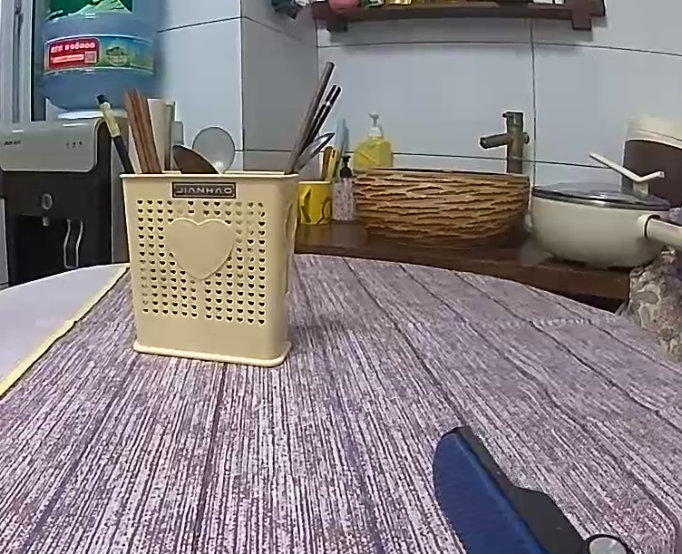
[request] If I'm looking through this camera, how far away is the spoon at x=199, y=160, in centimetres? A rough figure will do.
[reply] 41 cm
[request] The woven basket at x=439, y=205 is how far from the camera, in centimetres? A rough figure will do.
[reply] 100 cm
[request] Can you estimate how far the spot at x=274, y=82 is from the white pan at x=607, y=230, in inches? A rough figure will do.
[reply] 32 in
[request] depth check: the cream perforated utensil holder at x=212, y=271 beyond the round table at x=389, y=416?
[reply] yes
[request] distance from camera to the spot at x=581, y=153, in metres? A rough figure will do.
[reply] 1.27 m
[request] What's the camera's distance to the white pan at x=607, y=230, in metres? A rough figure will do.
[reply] 0.86 m
